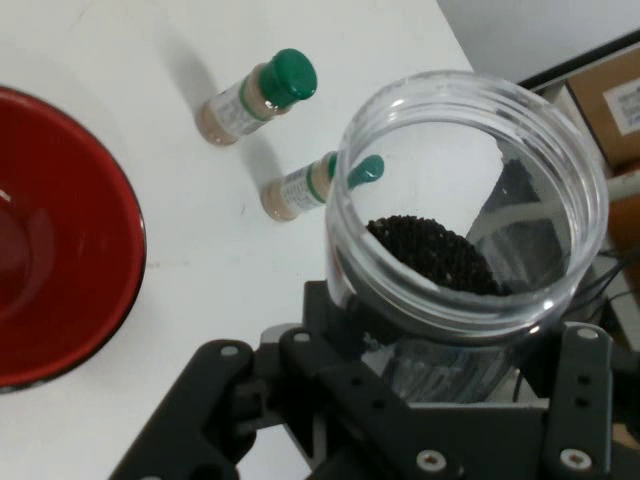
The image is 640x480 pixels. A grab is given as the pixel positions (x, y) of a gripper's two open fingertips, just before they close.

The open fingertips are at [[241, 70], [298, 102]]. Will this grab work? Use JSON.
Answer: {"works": true}

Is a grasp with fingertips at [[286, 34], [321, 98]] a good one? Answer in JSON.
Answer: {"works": false, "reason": "misses"}

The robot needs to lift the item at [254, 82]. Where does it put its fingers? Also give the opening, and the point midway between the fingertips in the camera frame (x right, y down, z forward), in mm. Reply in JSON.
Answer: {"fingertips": [[246, 52], [293, 126]], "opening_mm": 60, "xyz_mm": [-36, -106, 429]}

